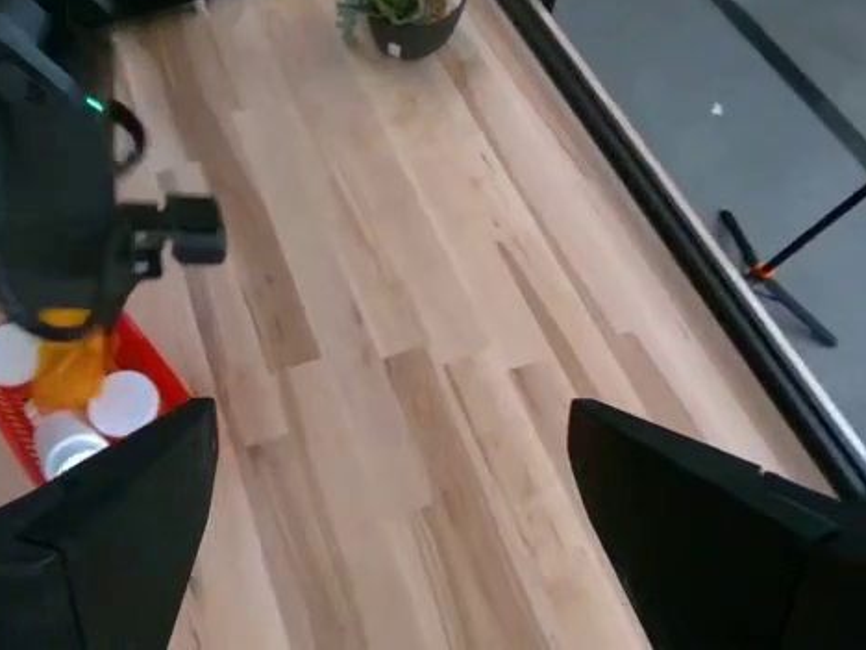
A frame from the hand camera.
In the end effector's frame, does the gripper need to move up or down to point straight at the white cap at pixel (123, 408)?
down

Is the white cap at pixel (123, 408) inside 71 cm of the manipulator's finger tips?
Yes.

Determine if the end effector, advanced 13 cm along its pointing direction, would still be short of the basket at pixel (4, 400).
Yes.

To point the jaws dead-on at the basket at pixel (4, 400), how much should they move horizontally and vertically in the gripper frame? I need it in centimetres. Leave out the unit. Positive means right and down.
[-24.6, 14.3]

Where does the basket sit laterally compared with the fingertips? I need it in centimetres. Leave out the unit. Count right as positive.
-24.6

